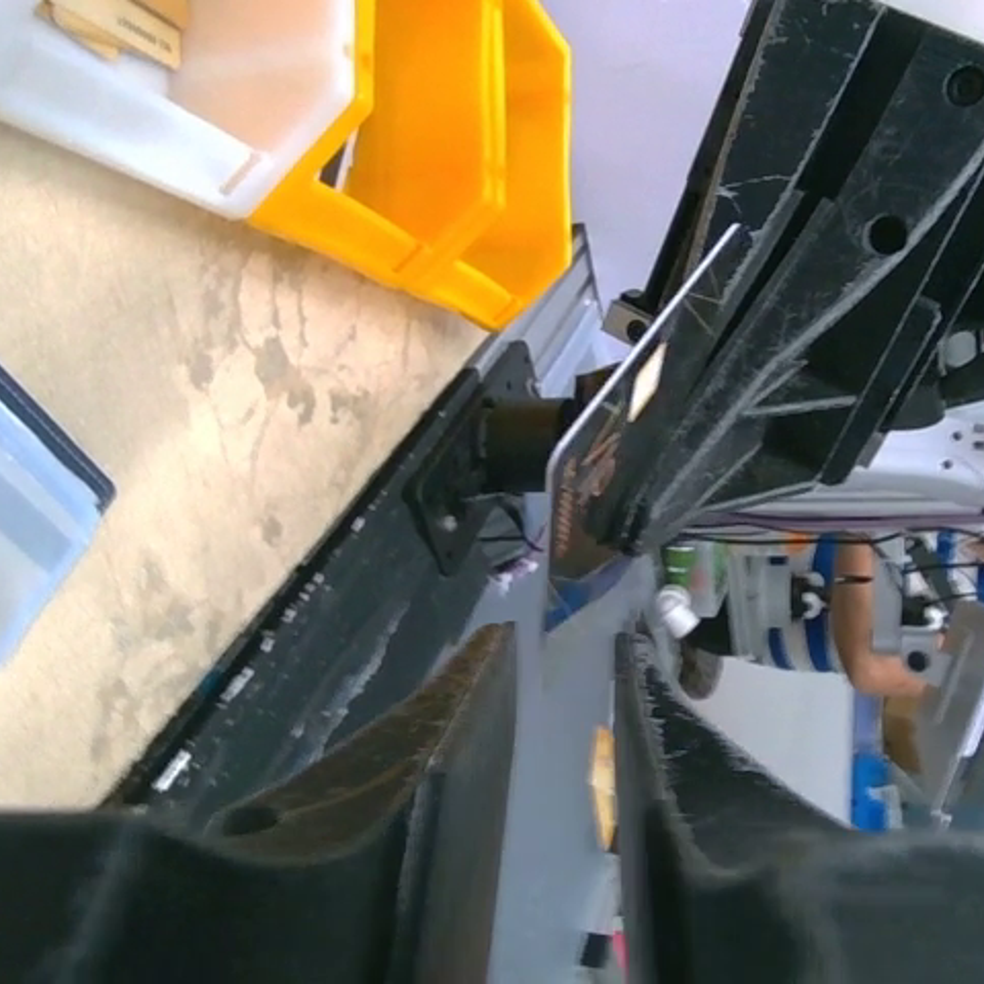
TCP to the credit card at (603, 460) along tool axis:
30 millimetres
